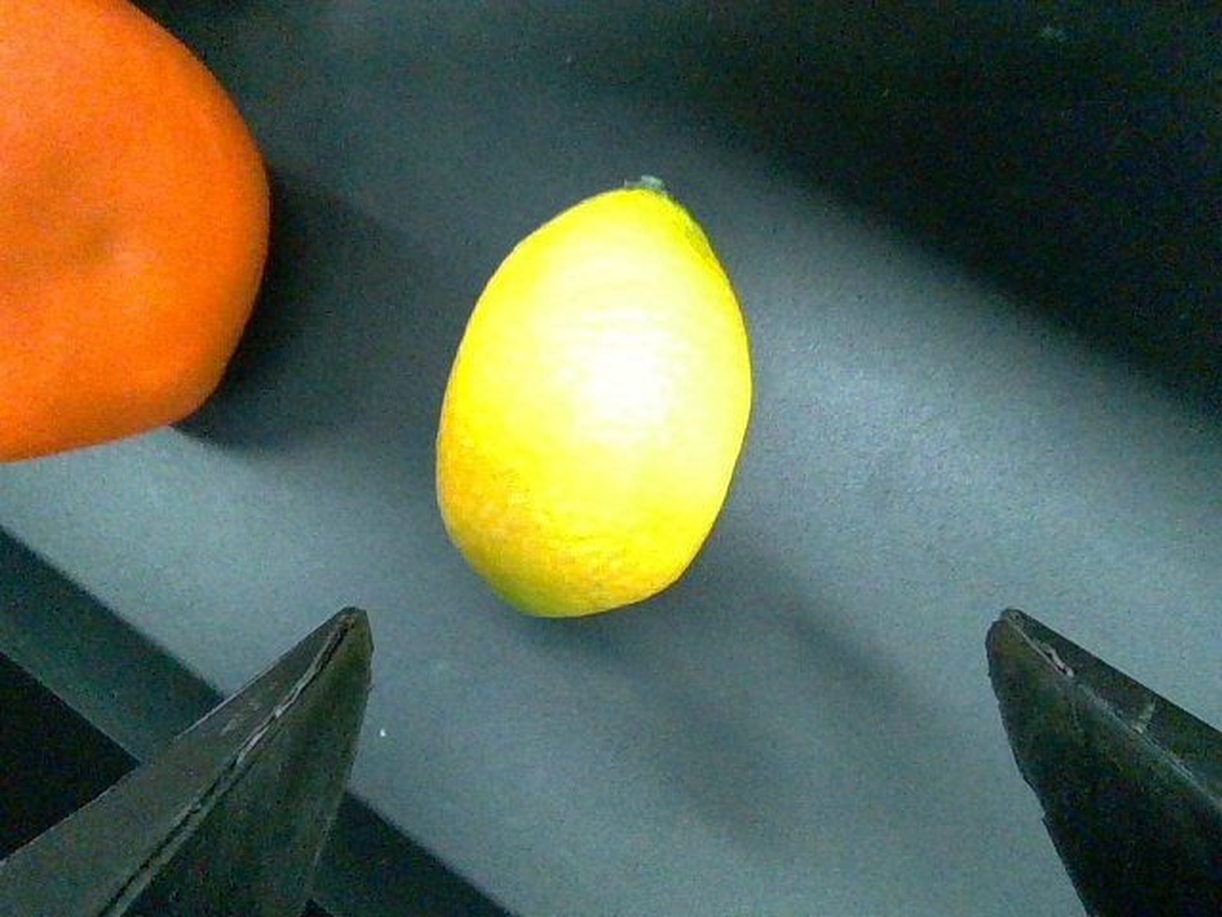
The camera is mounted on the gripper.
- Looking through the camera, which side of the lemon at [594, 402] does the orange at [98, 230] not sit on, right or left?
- right
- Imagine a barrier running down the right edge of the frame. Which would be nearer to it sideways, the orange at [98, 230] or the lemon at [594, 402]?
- the lemon
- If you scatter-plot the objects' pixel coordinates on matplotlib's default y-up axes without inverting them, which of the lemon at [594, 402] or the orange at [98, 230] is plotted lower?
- the orange
